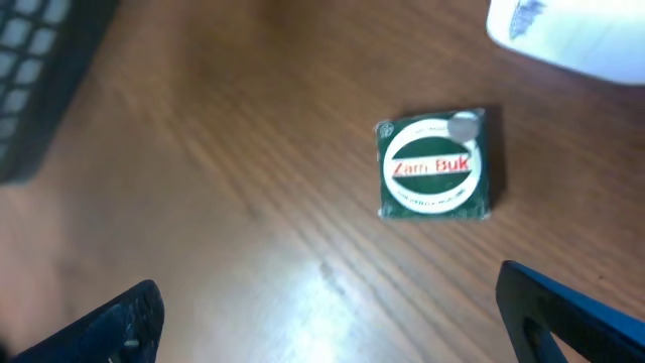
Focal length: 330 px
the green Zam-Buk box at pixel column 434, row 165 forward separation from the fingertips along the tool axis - 10.8 centimetres
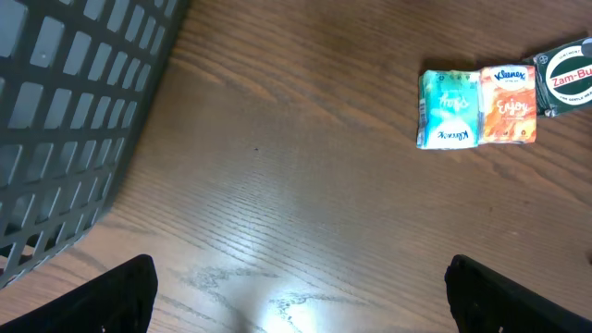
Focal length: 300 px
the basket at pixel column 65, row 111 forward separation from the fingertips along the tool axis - 11.3 centimetres
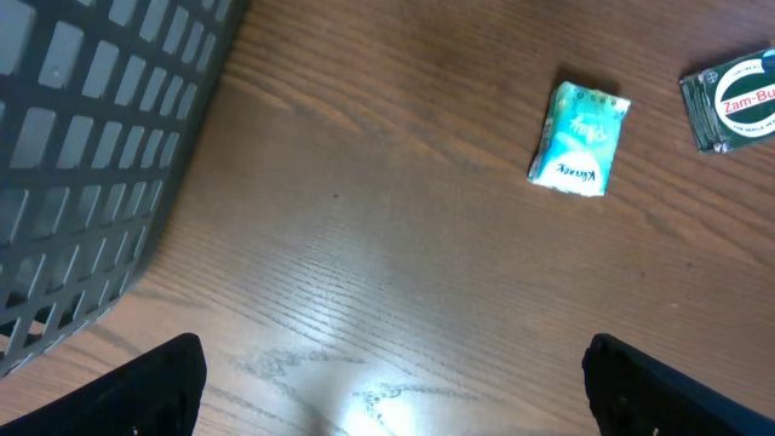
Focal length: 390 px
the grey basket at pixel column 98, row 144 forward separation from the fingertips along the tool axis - 12.3 centimetres
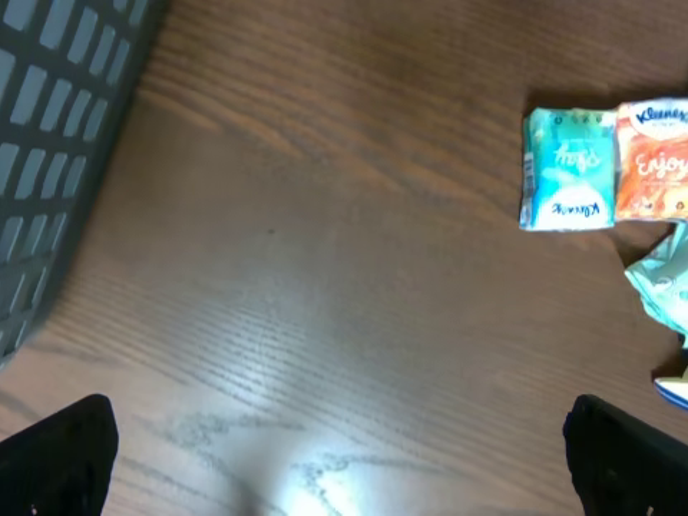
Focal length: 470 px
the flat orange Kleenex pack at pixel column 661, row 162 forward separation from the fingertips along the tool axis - 20.5 centimetres
